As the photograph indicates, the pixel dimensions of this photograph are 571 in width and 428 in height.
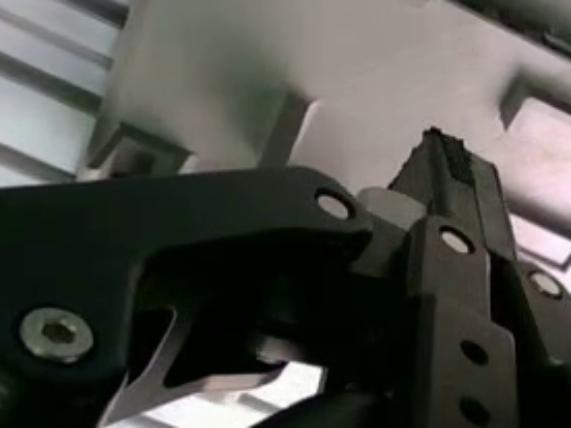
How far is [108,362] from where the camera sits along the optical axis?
7.8 centimetres

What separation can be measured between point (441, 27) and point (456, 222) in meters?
0.18

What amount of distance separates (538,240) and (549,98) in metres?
0.06

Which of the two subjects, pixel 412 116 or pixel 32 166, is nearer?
pixel 412 116

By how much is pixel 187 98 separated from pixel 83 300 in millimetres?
249

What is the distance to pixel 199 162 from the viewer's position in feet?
1.11

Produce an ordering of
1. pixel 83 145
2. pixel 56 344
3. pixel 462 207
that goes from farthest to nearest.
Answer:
pixel 83 145 > pixel 462 207 > pixel 56 344

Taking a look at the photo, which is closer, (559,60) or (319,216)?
(319,216)

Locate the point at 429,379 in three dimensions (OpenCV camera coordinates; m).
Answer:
(0.015, 0.018, 0.086)

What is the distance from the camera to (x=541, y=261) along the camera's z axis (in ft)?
1.07

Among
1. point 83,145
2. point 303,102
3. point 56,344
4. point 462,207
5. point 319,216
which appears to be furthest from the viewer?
point 83,145

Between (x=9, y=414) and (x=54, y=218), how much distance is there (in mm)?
26

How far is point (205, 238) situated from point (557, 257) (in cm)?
25.6

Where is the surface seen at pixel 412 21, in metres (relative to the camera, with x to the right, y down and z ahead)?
(0.047, -0.070, 0.296)

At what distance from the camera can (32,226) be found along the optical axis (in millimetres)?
91

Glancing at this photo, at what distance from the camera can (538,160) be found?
31.5 cm

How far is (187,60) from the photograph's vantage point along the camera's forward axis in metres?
0.32

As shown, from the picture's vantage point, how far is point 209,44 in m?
0.31

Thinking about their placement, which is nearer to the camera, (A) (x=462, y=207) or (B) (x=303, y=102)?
(A) (x=462, y=207)

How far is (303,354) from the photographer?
11.9 centimetres

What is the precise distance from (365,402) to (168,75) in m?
0.25

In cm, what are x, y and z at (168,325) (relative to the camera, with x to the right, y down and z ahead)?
(-1.4, 1.4, 10.5)

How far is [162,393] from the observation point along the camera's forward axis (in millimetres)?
107
